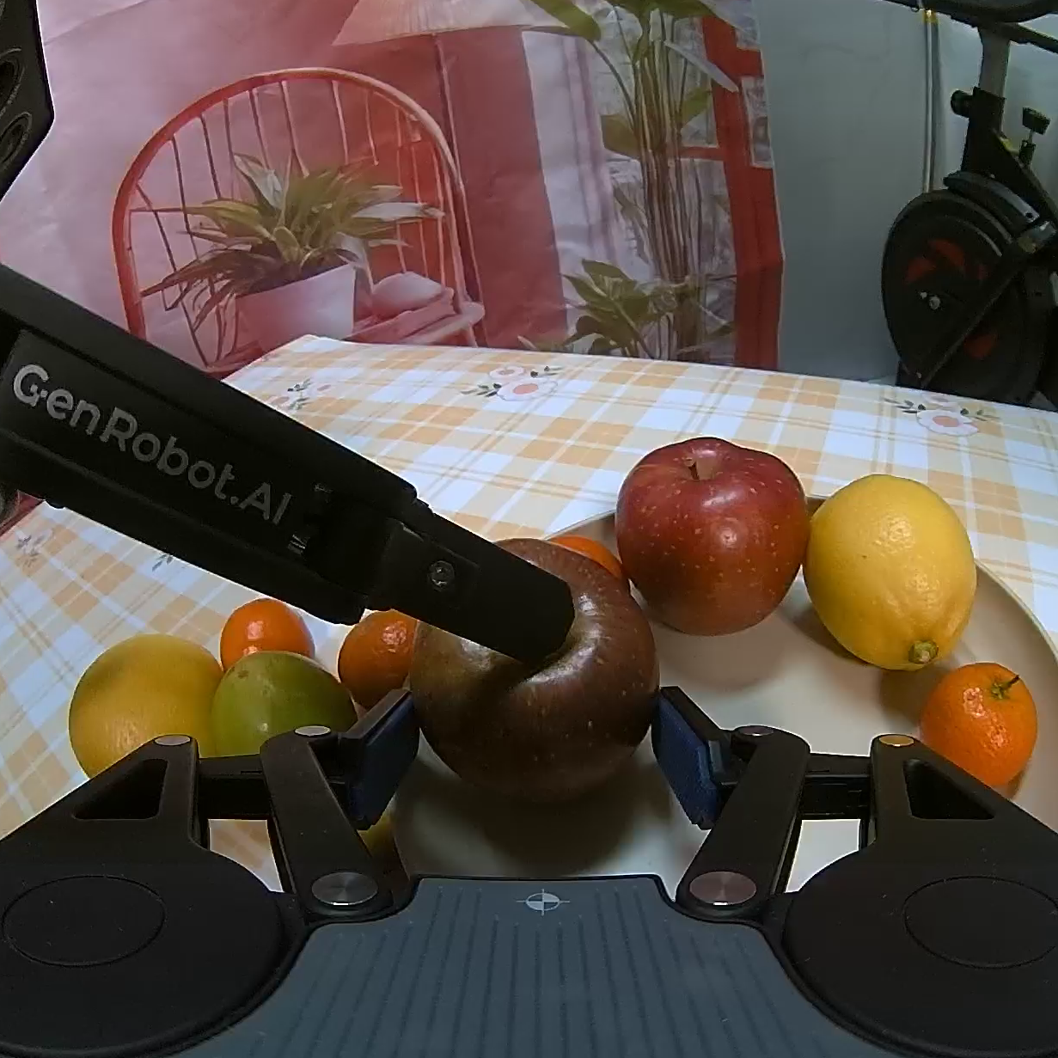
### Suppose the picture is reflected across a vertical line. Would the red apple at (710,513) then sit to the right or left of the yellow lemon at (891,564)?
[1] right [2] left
1

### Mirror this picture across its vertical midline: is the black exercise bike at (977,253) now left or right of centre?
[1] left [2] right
1

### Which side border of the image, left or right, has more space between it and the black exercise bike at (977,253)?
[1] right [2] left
2

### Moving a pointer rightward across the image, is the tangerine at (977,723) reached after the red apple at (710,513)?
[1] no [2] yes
2

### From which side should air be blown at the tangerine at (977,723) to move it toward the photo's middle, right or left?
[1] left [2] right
2

